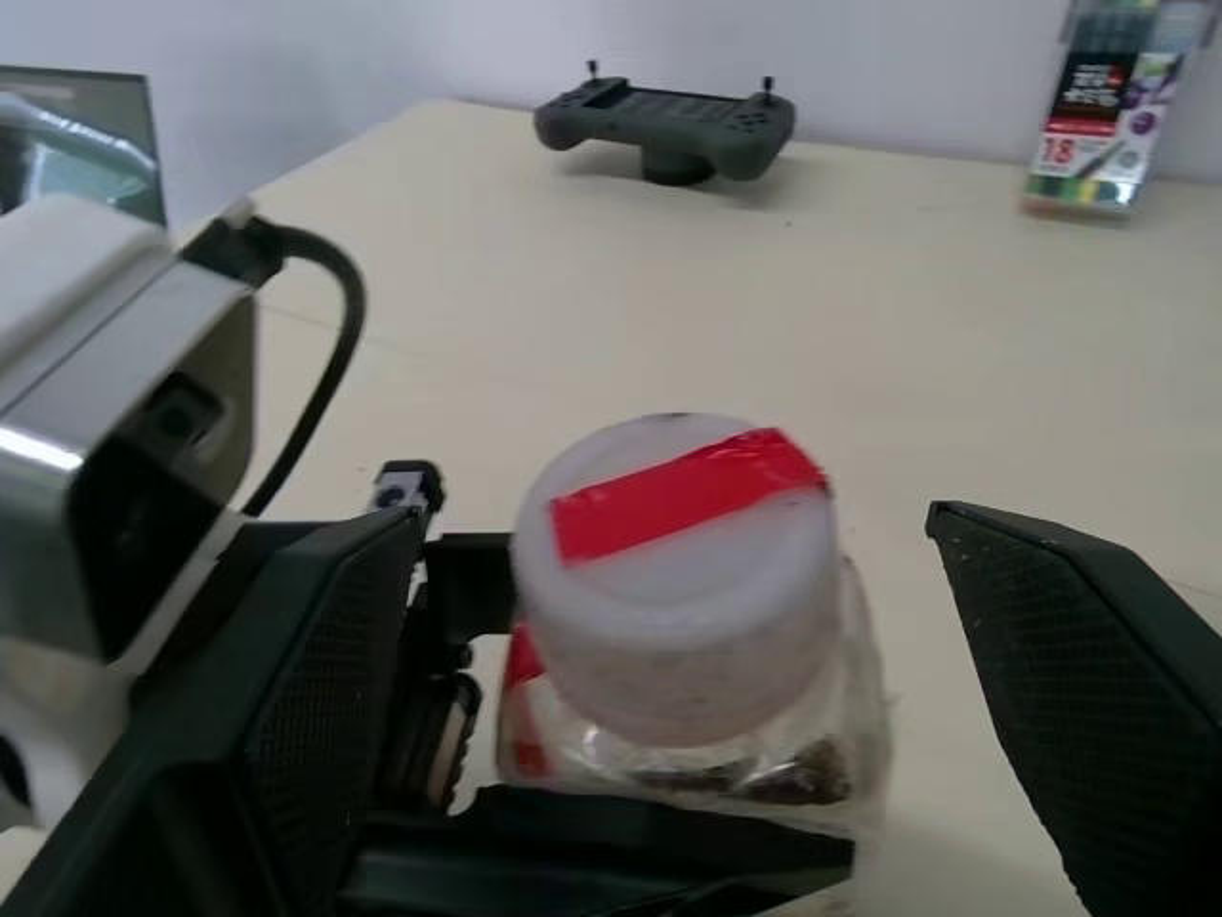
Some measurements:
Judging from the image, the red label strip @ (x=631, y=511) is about 0.036 m long.
